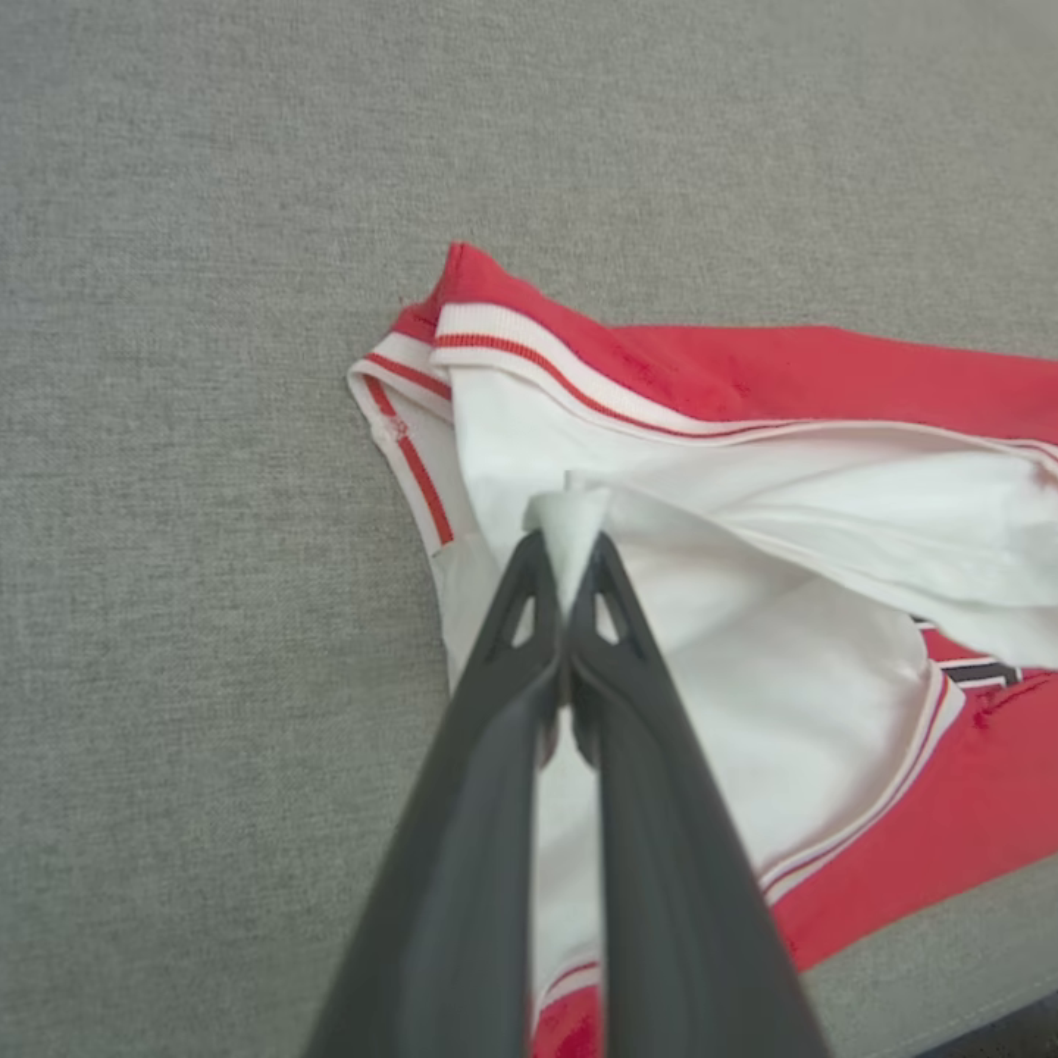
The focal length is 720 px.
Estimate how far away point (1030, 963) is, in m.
0.233
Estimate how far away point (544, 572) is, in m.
0.092
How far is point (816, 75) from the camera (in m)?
0.290
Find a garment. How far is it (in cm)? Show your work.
Position in the image: (1019, 773)
Edge pixels: (865, 931), (916, 346)
Apparent size = sqrt((916 - 865)^2 + (931 - 346)^2) = 587 px
True size: about 18.8 cm
Distance = focal length * true size / apparent size = 720 * 18.8 / 587 = 23.1 cm
